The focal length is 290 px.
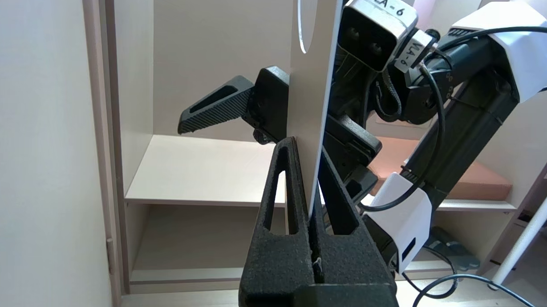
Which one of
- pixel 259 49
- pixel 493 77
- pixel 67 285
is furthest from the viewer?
pixel 259 49

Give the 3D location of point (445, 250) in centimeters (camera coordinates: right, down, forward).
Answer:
(76.4, 43.2, 127.4)

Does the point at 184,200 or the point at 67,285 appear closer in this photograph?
the point at 67,285

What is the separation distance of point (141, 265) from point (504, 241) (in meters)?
1.431

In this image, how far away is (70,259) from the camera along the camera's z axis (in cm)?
51.6

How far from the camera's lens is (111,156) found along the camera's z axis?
2.441 ft

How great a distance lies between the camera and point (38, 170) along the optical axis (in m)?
0.395

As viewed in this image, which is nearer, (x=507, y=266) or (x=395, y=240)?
(x=395, y=240)

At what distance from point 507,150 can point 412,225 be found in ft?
3.378

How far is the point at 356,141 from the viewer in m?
0.236

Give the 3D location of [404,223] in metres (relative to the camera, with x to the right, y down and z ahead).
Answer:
(0.195, 0.103, 0.428)

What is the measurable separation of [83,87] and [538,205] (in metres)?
1.550

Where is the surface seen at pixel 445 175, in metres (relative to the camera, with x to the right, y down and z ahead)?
(0.257, 0.033, 0.432)

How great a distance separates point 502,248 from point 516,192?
262 millimetres

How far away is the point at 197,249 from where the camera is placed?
3.645 ft

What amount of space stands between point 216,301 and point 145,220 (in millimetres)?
433

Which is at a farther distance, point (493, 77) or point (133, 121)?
point (133, 121)

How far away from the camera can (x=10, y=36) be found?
334 millimetres

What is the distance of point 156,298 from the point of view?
958mm

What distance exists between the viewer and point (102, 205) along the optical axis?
2.445ft

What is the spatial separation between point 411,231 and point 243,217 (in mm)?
942

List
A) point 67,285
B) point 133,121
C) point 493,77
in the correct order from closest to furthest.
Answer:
point 493,77, point 67,285, point 133,121

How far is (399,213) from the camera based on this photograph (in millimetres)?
434
